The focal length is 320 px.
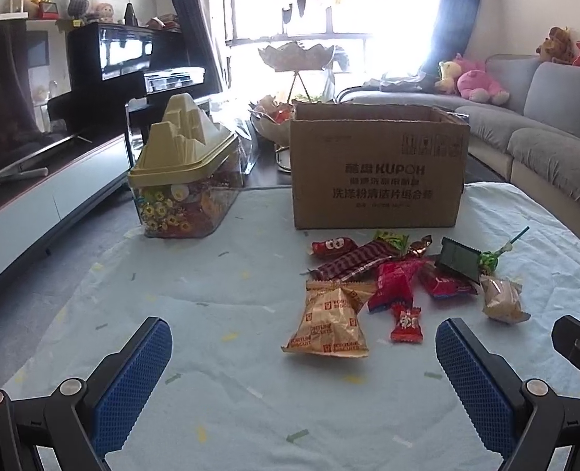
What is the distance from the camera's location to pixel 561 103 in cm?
128.4

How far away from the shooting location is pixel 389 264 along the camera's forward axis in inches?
12.08

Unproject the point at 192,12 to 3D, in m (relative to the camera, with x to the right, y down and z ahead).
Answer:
(-0.885, -1.958, 2.245)

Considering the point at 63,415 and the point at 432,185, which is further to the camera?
the point at 432,185

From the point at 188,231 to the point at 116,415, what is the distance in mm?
382

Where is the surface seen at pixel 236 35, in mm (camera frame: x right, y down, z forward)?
(-753, -2699, 3706)

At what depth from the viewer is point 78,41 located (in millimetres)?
1308

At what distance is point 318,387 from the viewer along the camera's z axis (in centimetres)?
22.1

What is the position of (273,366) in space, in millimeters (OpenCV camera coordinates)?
(-14, 105, 242)

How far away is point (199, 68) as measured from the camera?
233.8 cm

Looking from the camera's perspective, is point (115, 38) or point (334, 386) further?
point (115, 38)

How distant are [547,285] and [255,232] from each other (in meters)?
0.387

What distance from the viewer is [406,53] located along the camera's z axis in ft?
11.042

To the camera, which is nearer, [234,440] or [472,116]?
[234,440]

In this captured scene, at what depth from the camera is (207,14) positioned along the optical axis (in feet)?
7.537

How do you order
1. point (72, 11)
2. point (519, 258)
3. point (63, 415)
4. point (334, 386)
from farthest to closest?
point (72, 11), point (519, 258), point (334, 386), point (63, 415)

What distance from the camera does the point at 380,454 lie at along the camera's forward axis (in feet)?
0.548

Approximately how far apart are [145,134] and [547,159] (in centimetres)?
235.4

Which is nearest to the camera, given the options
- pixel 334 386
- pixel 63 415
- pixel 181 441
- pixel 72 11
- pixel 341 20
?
pixel 63 415

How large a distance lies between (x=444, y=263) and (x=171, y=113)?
40.5cm

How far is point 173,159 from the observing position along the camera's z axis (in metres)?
0.393

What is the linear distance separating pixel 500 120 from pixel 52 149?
7.643ft

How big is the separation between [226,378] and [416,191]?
0.319 meters
